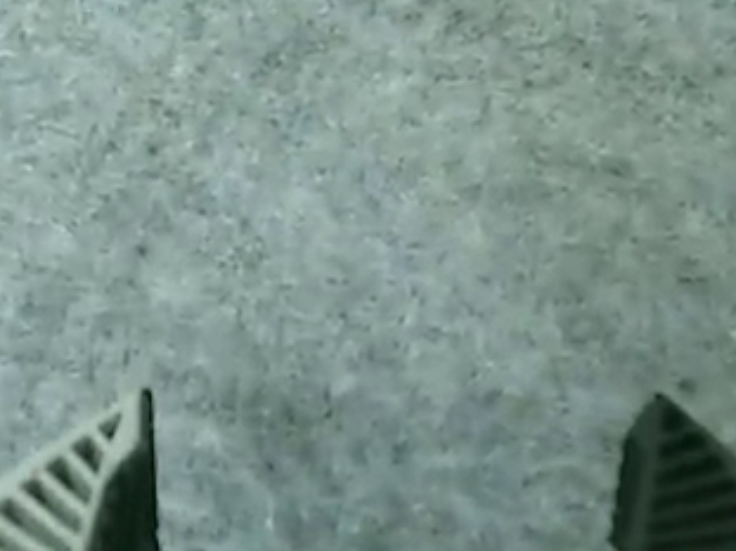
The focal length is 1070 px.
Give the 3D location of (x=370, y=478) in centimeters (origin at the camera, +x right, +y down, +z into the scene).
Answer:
(0.0, 3.1, 16.6)

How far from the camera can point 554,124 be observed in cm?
18.5

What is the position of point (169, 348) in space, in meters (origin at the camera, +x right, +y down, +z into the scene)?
(-0.031, 0.011, 0.164)

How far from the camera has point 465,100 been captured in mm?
183

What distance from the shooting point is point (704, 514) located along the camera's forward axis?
105 millimetres

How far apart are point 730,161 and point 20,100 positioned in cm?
11.9

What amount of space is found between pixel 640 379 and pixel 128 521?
0.098 meters

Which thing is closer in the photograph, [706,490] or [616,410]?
[706,490]

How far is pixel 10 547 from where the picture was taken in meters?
0.096

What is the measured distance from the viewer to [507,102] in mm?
184

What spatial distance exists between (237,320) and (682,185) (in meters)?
0.079

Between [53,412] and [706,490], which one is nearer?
[706,490]

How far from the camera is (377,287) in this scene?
0.567ft

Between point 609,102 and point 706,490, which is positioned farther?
point 609,102

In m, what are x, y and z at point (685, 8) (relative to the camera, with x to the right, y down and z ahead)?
(0.056, -0.047, 0.196)

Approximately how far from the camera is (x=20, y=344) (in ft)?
0.522

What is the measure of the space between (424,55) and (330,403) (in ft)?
0.200

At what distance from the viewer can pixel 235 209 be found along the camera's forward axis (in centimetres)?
17.0

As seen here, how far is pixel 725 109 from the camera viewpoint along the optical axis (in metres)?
0.193

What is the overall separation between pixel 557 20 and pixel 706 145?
3.3 cm

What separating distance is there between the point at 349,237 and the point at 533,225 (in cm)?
3.1
